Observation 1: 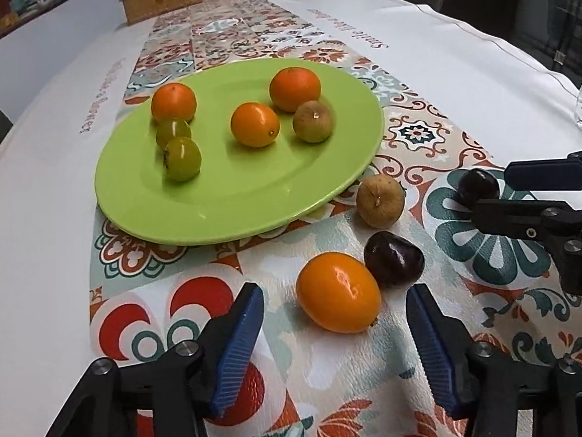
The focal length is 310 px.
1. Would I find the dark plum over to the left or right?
right
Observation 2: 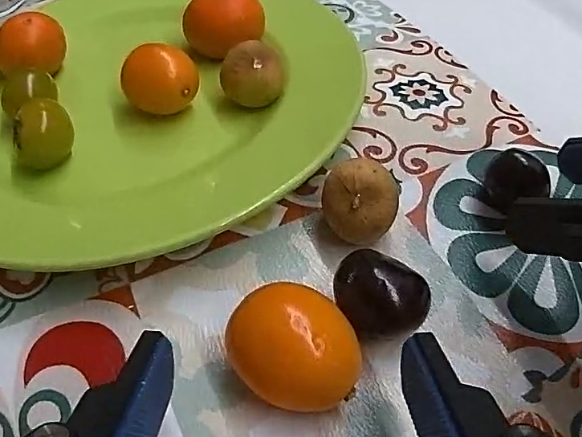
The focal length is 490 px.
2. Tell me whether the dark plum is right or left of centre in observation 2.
right
